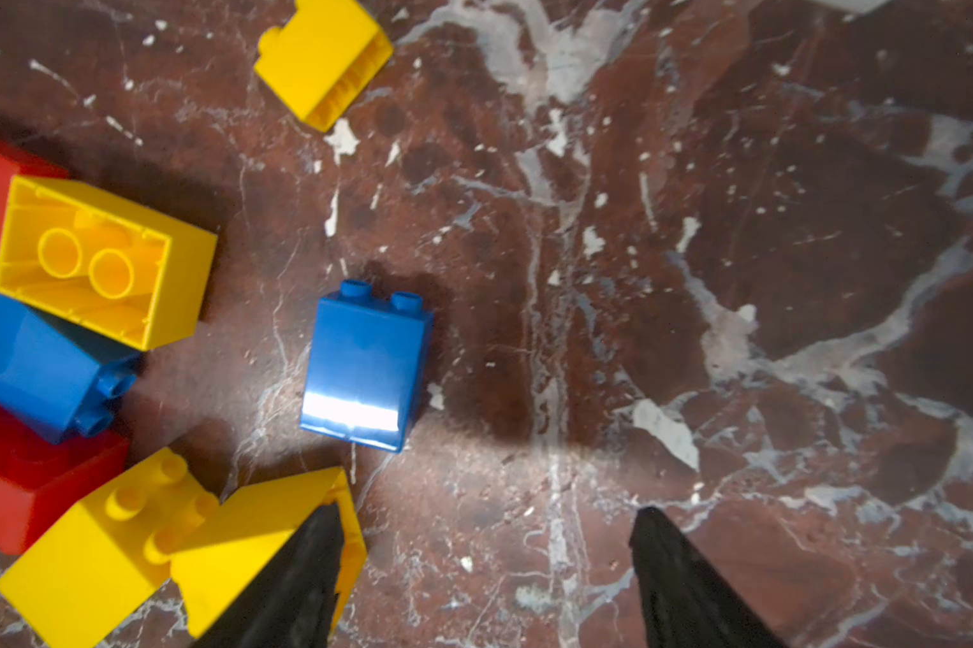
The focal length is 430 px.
(1) Trading the positions of the blue lego near (371, 334) and the yellow brick near (95, 568), which of them, the blue lego near (371, 334) or the yellow brick near (95, 568), moves to the left?
A. the blue lego B. the yellow brick
Solution: A
(2) If the yellow brick near (95, 568) and the blue lego near (371, 334) swapped places, which way would the blue lego near (371, 334) have to move across the image, right or left?
A. left B. right
Solution: A
